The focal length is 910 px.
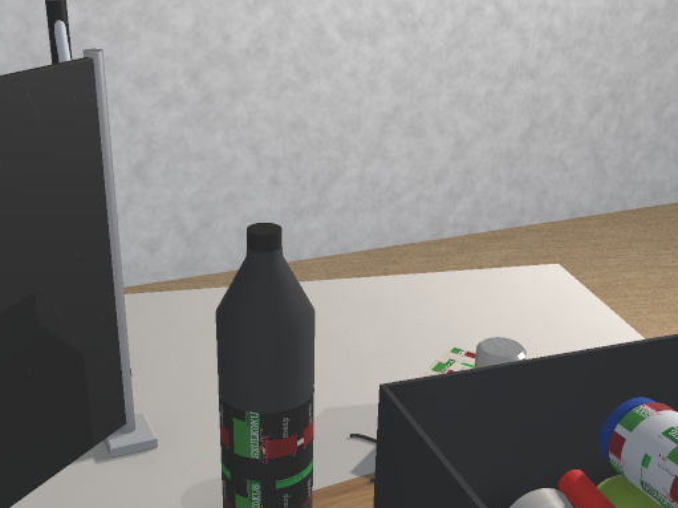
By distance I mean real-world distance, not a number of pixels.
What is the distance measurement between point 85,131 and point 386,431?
1.204 ft

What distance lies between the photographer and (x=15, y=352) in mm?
733

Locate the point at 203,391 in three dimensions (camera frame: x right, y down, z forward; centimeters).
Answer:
(-16.8, 17.2, 111.8)

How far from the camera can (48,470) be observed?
794 mm

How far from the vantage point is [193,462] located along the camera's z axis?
979mm

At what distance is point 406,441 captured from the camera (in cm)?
76.4

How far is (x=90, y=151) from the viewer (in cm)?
77.0

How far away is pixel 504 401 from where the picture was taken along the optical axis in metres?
0.863

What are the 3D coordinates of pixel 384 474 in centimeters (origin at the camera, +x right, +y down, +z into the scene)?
(4.2, 20.3, 82.4)

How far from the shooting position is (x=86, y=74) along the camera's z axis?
2.459 feet

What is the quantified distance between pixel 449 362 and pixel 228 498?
331 millimetres

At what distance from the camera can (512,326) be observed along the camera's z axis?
1308mm

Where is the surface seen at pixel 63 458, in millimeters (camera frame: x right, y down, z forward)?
(-250, 185, 809)

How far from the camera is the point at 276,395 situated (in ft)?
2.570
